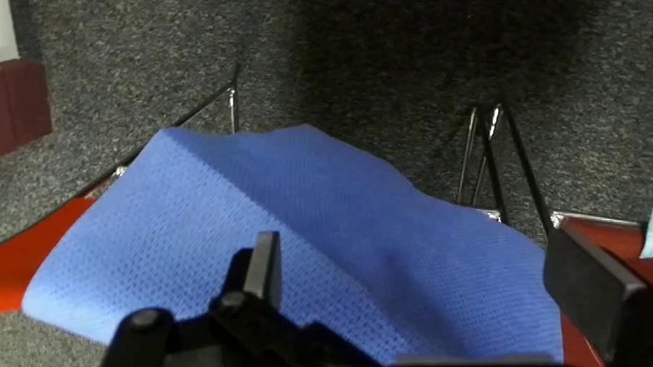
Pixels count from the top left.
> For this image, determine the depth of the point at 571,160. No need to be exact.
91 cm
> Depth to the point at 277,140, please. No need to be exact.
35 cm
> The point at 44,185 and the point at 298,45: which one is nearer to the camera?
the point at 298,45
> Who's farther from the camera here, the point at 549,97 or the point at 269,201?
the point at 549,97
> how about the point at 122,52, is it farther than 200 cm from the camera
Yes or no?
no
